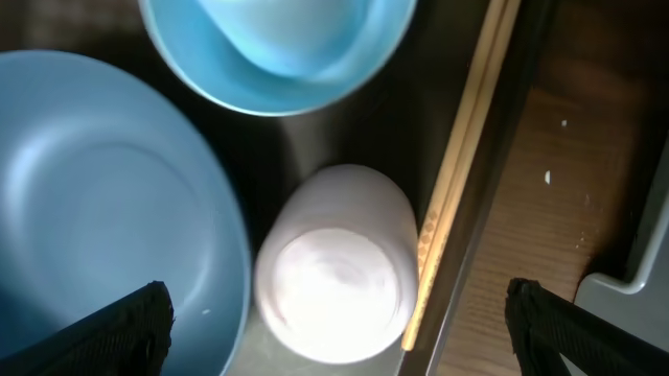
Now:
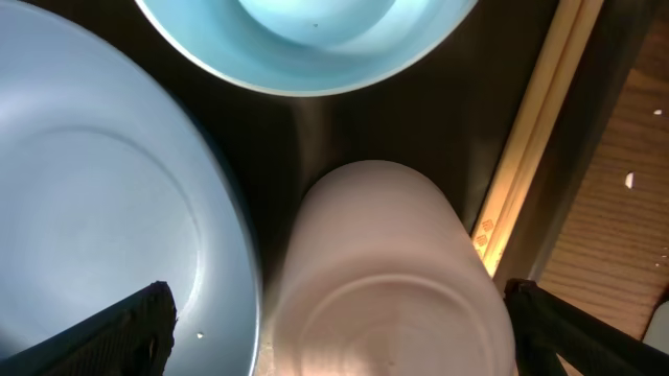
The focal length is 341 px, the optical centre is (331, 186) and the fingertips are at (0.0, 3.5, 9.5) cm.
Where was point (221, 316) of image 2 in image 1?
[218, 301]
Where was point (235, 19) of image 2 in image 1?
[235, 61]
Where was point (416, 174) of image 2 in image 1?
[377, 173]
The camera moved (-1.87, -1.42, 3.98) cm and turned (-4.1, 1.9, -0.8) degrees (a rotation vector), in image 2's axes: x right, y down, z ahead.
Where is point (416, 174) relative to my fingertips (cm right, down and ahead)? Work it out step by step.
Same point in image 1: (377, 173)
Lens distortion: small
Corrected for the turn = (377, 173) rotated by (4.1, -1.9, 0.8) degrees = (366, 149)
Shift in x = 366 - 416 = -50 px
Pixels from centre = 366 - 331 = 35 px
Depth = (focal length * move right - pixels from centre * move ahead) / shift = (341 * (-1.87) - 35 * 3.98) / (-50) = (-637.67 - 139.3) / (-50) = -776.97 / (-50) = 15.5 cm
Right of the camera = (x - centre x) * depth / focal length = (416 - 331) * 15.5 / 341 = 3.9 cm
Down from the camera = (y - centre y) * depth / focal length = (174 - 186) * 15.5 / 341 = -0.5 cm
Offset = (right, down, depth) - fingertips = (3.9, -0.5, 15.5) - (0.0, 3.5, 9.5) = (3.9, -4.0, 6.0) cm
Between the fingers? no
